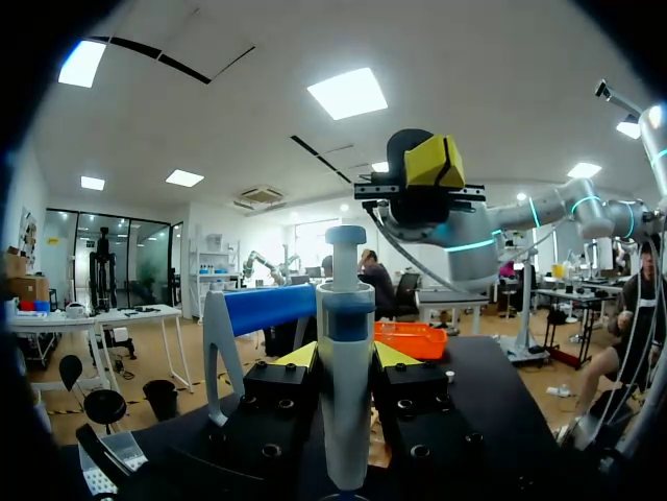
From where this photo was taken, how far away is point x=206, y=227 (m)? 4.30 m
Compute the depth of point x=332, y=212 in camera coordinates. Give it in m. 5.46 m
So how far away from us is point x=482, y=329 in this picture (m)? 3.06 m
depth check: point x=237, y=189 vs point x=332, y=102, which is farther Point x=237, y=189
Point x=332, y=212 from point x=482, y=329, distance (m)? 4.24 m
